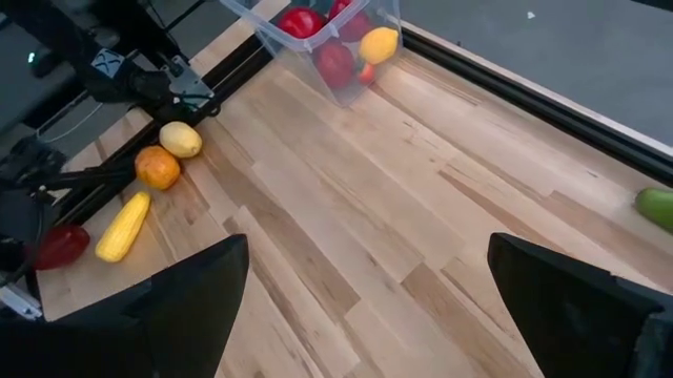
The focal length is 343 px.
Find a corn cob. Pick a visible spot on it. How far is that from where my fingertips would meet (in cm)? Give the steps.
Where the fingertips would meet: pixel (376, 247), depth ≈ 10.9 cm
Corn cob: pixel (124, 227), depth ≈ 53.3 cm
Ahead = object depth - fingertip depth = 53.3 - 10.9 = 42.4 cm
Right of the fingertips ≈ -35.5 cm
Down from the fingertips ≈ 4.1 cm
Distance = √(ahead² + right² + down²) = √(42.4² + (-35.5)² + 4.1²) = 55.5 cm
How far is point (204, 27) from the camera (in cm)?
236.0
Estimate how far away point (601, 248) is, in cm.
35.0
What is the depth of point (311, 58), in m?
0.43
